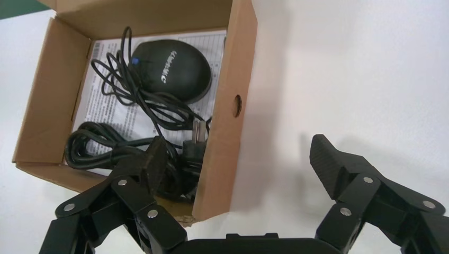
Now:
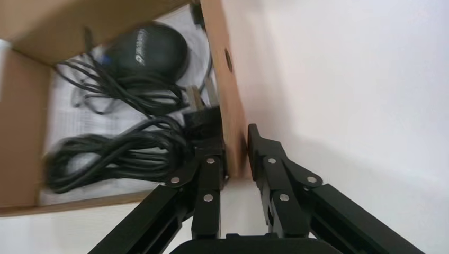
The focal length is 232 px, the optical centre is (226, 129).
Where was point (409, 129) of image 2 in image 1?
[411, 149]
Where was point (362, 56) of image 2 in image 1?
[369, 81]
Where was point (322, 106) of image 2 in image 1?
[331, 125]
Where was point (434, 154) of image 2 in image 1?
[434, 172]
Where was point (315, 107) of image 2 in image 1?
[325, 126]
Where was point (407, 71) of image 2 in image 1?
[410, 96]
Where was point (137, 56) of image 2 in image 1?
[163, 77]
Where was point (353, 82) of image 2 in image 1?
[360, 104]
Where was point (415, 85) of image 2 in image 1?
[417, 109]
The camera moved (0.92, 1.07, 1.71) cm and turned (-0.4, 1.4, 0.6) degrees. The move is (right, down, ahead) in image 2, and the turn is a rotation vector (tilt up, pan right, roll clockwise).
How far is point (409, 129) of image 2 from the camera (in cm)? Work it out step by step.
Match in image 1: (411, 149)
Lens distortion: small
Corrected for the turn = (411, 149) rotated by (0.4, -1.4, -0.6) degrees = (402, 145)
Parallax in y = 145 − 129 = 16 px
Pixels from centre = 145 − 129 = 16 px
Depth = (focal length × move down − pixels from centre × move ahead) ÷ parallax = (232 × 1.07 − 16 × 1.71) ÷ 16 = (248.24 − 27.36) ÷ 16 = 220.88 ÷ 16 = 13.8 cm
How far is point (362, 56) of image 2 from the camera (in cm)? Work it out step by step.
Match in image 1: (369, 81)
Lens distortion: small
Corrected for the turn = (369, 81) rotated by (0.4, -1.4, -0.6) degrees = (361, 79)
Parallax in y = 79 − 56 = 23 px
Pixels from centre = 79 − 129 = -50 px
Depth = (focal length × move down − pixels from centre × move ahead) ÷ parallax = (232 × 1.07 − (-50) × 1.71) ÷ 23 = (248.24 − (-85.5)) ÷ 23 = 333.74 ÷ 23 = 14.5 cm
